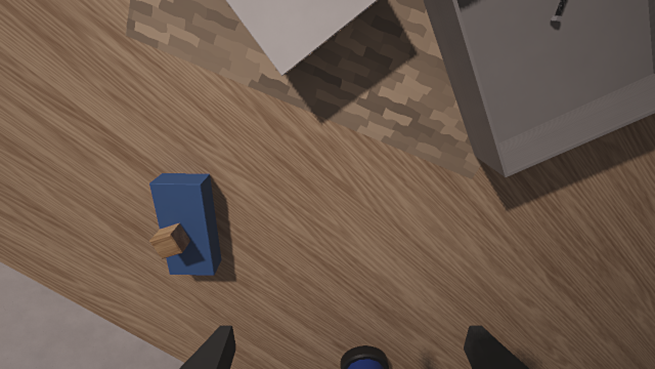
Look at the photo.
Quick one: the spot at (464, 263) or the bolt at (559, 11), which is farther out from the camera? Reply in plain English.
Of the bolt at (559, 11) and the spot at (464, 263), the one with the larger depth is the spot at (464, 263).
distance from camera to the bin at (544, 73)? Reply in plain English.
The depth at the bin at (544, 73) is 0.381 m.
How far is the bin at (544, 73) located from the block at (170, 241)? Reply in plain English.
Measured in 3D, the distance from the bin at (544, 73) to the block at (170, 241) is 0.513 m.
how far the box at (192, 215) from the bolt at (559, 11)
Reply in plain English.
The box at (192, 215) and the bolt at (559, 11) sit about 0.505 m from each other.
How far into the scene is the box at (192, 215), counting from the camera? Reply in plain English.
The distance between the camera and the box at (192, 215) comes out to 0.415 m.
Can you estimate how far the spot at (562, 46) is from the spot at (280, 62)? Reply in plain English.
The spot at (562, 46) lies at a distance from the spot at (280, 62) of about 0.334 m.
